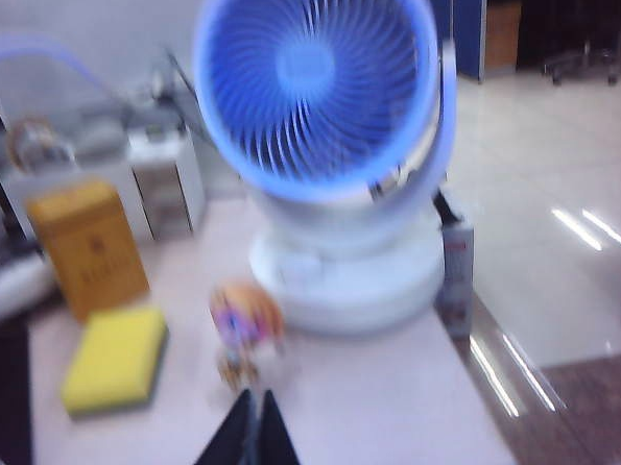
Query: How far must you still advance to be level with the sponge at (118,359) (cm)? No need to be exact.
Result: Around 22 cm to go.
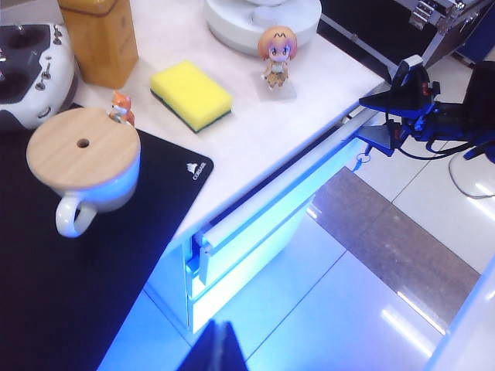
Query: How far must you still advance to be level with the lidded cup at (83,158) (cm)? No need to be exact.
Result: Around 25 cm to go.
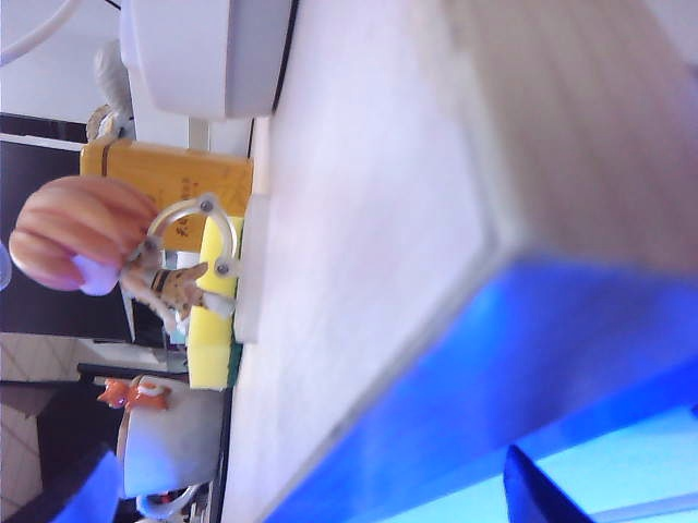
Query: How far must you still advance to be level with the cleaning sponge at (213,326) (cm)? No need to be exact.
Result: Around 17 cm to go.
